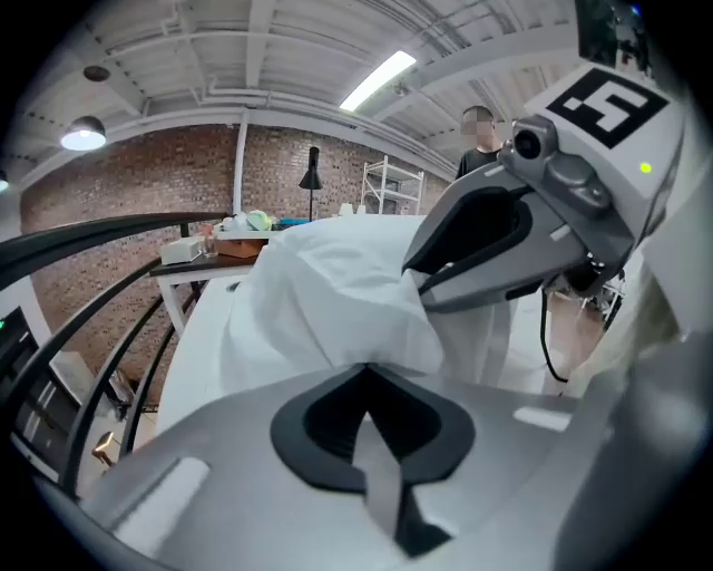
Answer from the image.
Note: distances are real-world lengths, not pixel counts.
Prompt: Distance, the spot at pixel (435,297) to the spot at pixel (334,166)?
Response: 3.27 meters

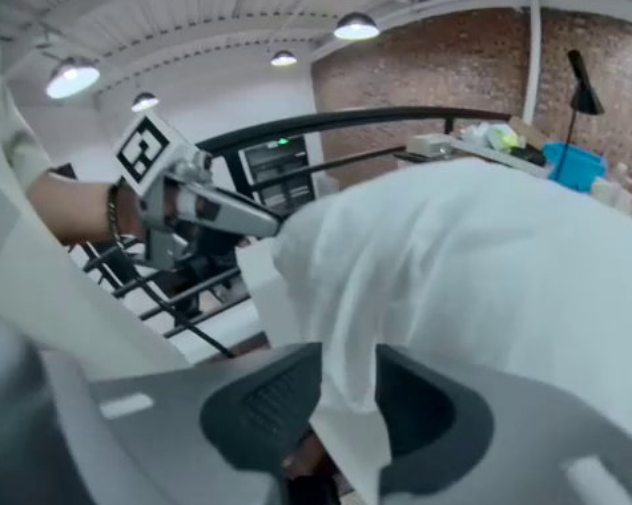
Prompt: Distance, the spot at pixel (248,101) to the spot at pixel (359,173)?
Response: 3.60 meters

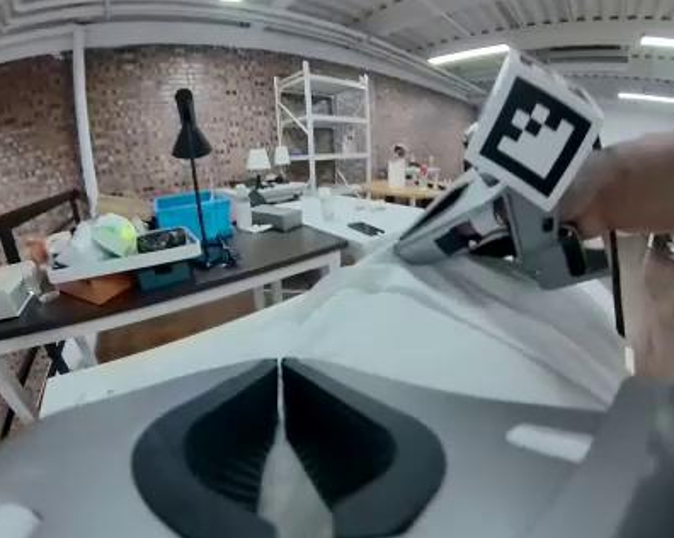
Prompt: Distance, the spot at pixel (375,109) to the spot at pixel (434,45)?
Response: 1.82 meters

